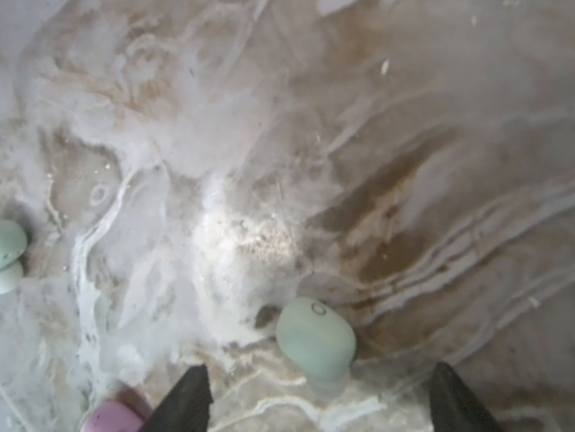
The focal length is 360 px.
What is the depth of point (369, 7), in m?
0.083
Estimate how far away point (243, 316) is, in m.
0.112
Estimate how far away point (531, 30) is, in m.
0.075
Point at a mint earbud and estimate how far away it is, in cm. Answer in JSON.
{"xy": [314, 332], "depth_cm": 9.7}
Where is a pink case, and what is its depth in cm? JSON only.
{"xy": [112, 425], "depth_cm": 12.7}
